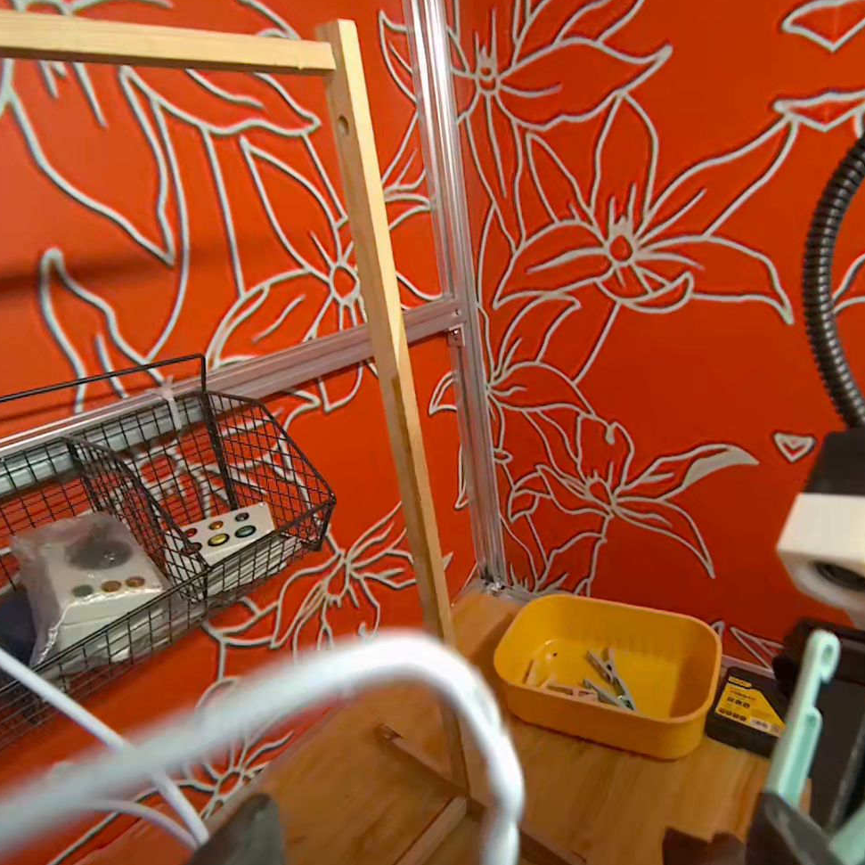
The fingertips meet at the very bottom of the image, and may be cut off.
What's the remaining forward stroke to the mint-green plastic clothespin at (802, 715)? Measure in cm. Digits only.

7.3

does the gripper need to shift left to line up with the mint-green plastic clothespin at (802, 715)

no

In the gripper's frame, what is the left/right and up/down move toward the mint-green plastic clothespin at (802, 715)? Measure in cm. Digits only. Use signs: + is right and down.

(8.8, 5.6)

